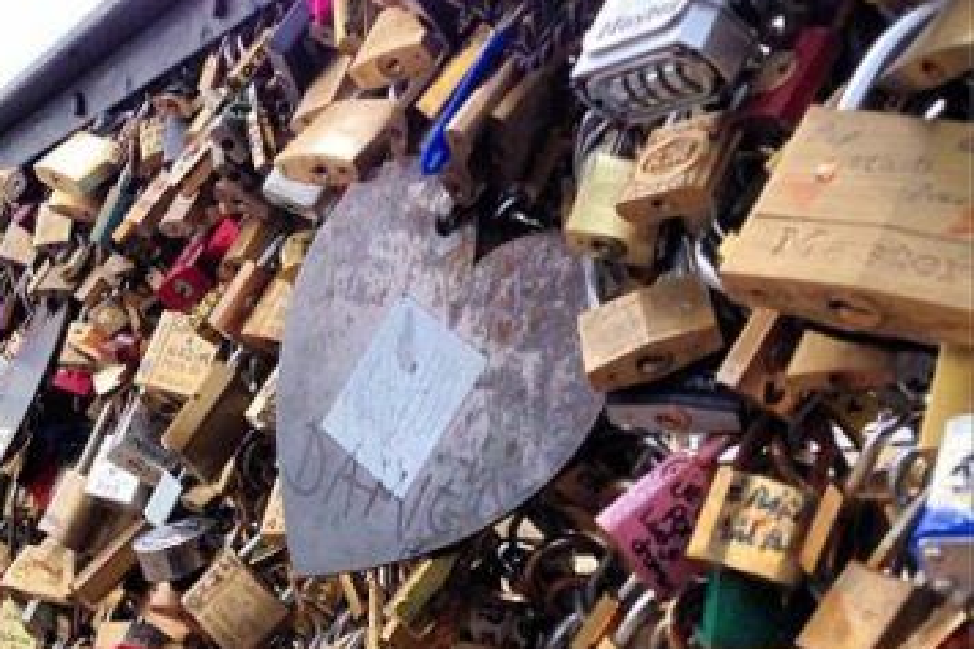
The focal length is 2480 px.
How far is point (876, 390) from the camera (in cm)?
80.7
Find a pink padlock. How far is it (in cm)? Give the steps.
Pixel: (660, 518)
Edges: (638, 579), (707, 442)
Span in pixels = √((707 - 638)² + (579 - 442)²) = 153 px
Actual span ≈ 5.3 cm
Distance from the camera = focal length · actual span / span in pixels = 2480 · 5.3 / 153 = 85.9 cm
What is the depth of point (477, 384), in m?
0.976
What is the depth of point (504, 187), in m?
0.961
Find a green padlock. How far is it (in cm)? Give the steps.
Pixel: (751, 614)
Edges: (701, 614), (813, 609)
Span in pixels = √((813 - 701)² + (614 - 609)²) = 112 px
Actual span ≈ 3.8 cm
Distance from the camera = focal length · actual span / span in pixels = 2480 · 3.8 / 112 = 84.1 cm
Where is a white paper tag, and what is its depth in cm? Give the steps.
Pixel: (403, 395)
Edges: (367, 472), (436, 319)
Span in pixels = √((436 - 367)² + (472 - 319)²) = 168 px
Actual span ≈ 6.9 cm
Distance from the camera = focal length · actual span / span in pixels = 2480 · 6.9 / 168 = 101.9 cm
